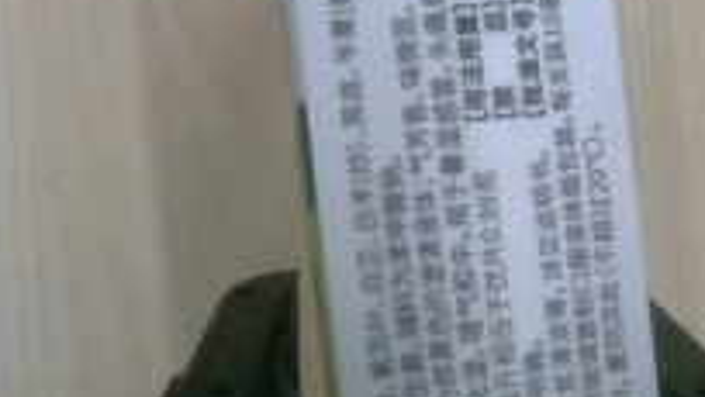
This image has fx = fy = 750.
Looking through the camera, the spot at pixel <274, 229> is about 157 mm away.
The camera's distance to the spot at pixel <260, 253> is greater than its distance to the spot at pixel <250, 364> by 76 mm.
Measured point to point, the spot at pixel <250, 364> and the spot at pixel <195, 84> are 91 mm apart.
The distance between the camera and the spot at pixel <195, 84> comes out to 158 mm.
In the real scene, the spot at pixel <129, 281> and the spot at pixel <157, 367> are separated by 19 mm, point to point.
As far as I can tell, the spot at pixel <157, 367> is 153 mm from the camera.
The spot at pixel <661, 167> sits 161 mm from the camera.
